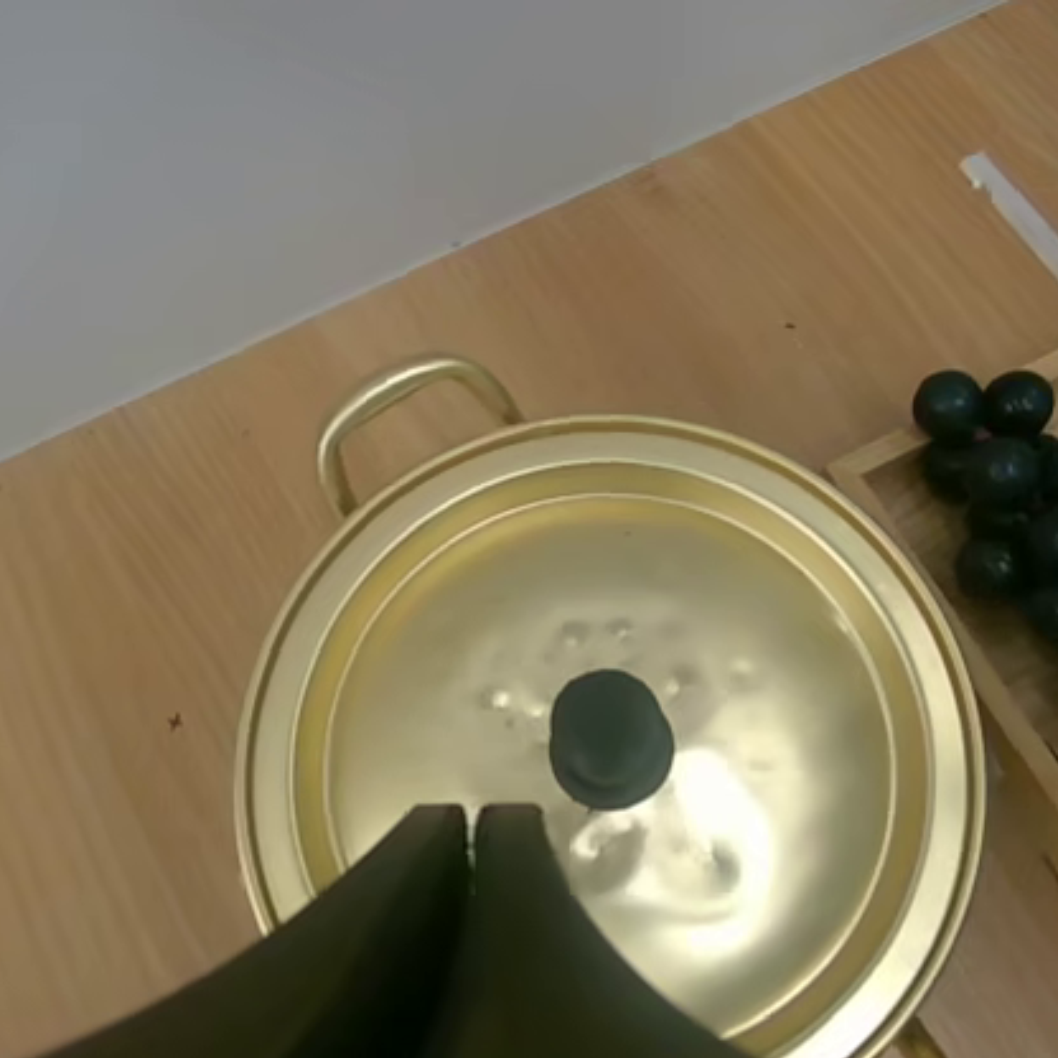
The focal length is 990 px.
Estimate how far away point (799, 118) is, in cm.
37.8
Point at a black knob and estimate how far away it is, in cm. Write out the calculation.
Position in the image: (611, 743)
Edges: (611, 670), (611, 807)
Apparent size = 807 − 670 = 137 px
True size ≈ 3.0 cm
Distance = focal length × true size / apparent size = 990 × 3.0 / 137 = 21.7 cm
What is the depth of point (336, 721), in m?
0.237
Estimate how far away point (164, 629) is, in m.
0.319
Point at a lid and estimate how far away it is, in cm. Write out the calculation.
Position in the image: (754, 787)
Edges: (282, 620), (981, 820)
Apparent size = √((981 − 282)² + (820 − 620)²) = 727 px
True size ≈ 16.9 cm
Distance = focal length × true size / apparent size = 990 × 16.9 / 727 = 23.0 cm
